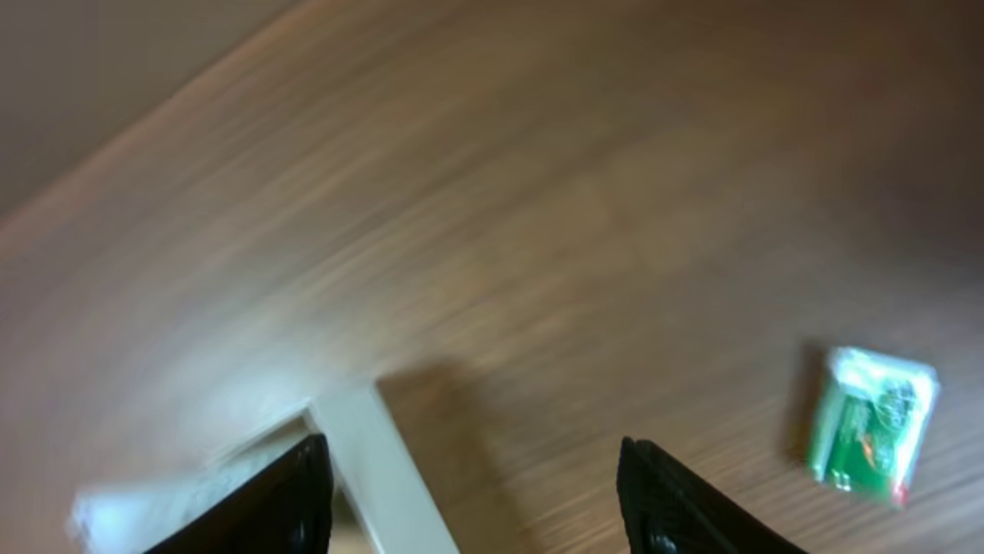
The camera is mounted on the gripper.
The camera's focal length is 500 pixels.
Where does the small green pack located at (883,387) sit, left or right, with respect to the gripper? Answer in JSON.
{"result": "right"}

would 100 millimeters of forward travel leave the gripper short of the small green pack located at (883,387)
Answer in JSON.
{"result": true}

